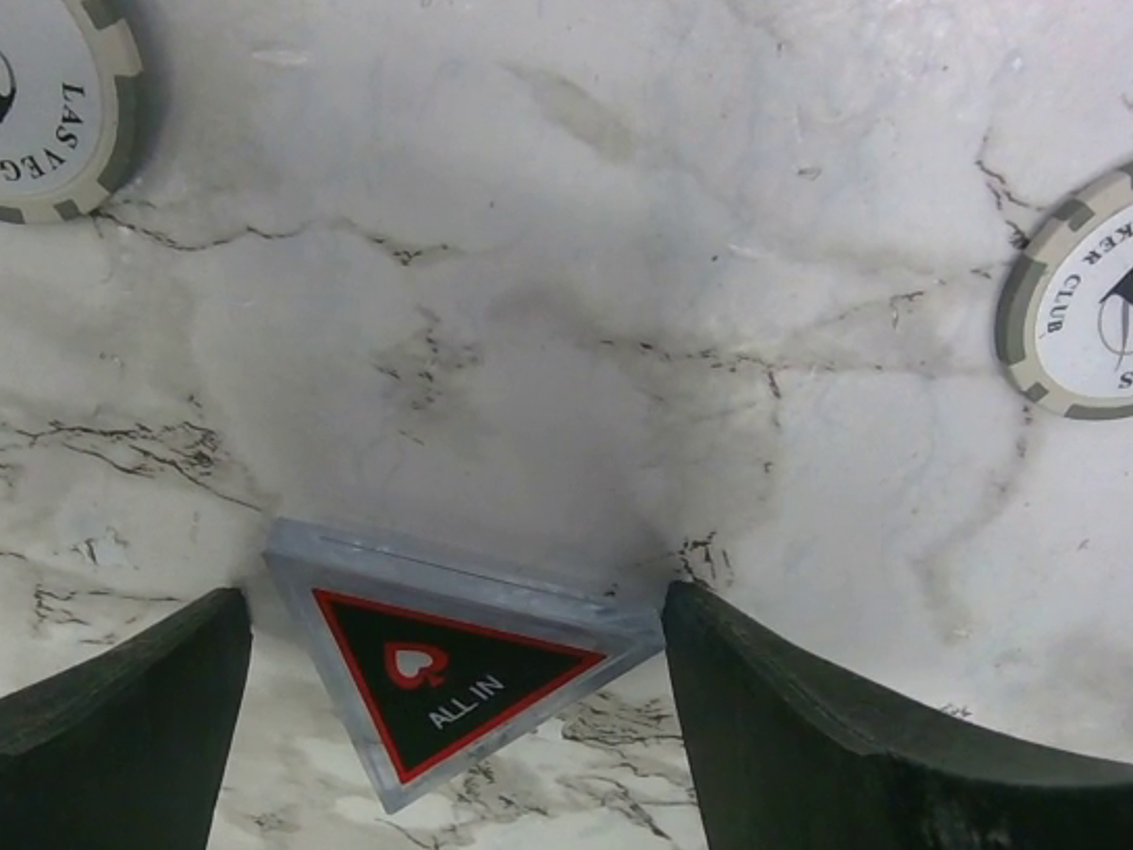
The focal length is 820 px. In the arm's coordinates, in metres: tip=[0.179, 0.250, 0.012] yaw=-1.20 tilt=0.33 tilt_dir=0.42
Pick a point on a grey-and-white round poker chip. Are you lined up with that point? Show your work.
Grey-and-white round poker chip: at (1071, 321)
Where the gripper would land: (454, 604)
Error right in the picture ≈ 0.093 m
Error up in the picture ≈ 0.053 m
Picture right, in the arm's axes = (cos(yaw), sin(yaw)) = (cos(-1.20), sin(-1.20)) = (0.362, -0.932)
Picture up, in the arm's axes = (-sin(yaw), cos(yaw)) = (0.932, 0.362)
Move = error right * picture right + error up * picture up = 0.093 * (0.362, -0.932) + 0.053 * (0.932, 0.362) = (0.083, -0.067) m
Goal = tip + move = (0.179, 0.250) + (0.083, -0.067) = (0.262, 0.183) m
Length of the move = sqrt(0.083^2 + (-0.067)^2) = 0.107 m
Lined up (within 0.02 m)? 0.107 >= 0.02, so no
